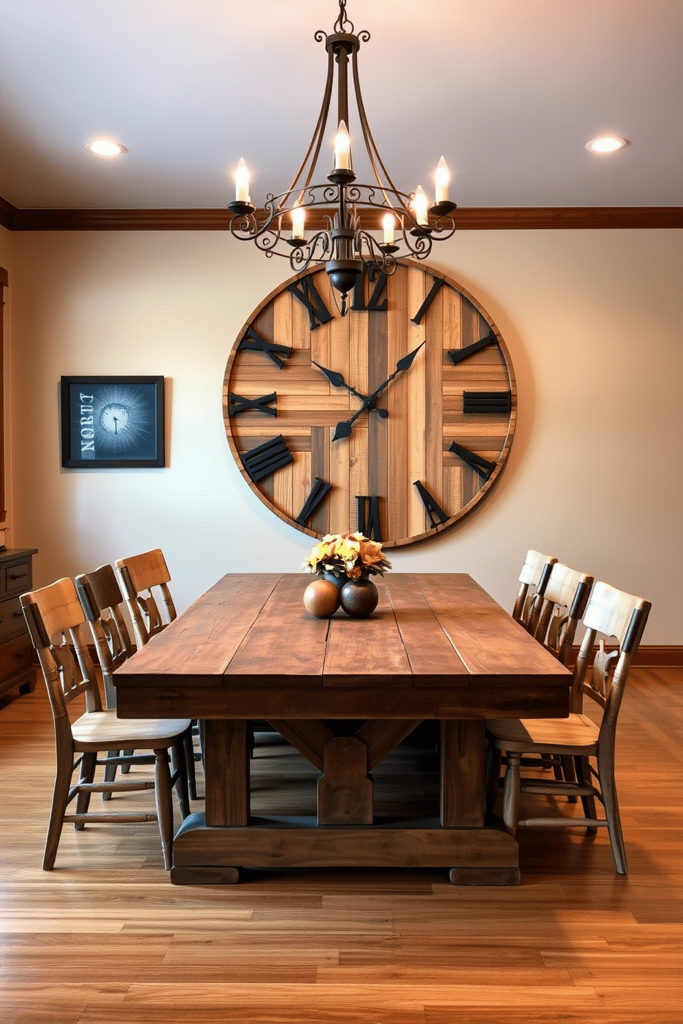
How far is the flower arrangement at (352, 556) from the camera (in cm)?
283.2
